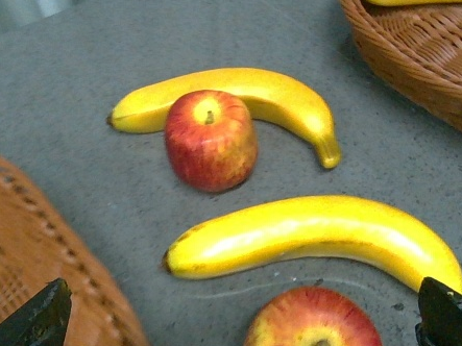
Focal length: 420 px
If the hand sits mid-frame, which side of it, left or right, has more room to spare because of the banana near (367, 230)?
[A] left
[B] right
[A] left
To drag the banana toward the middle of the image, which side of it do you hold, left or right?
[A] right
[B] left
[B] left
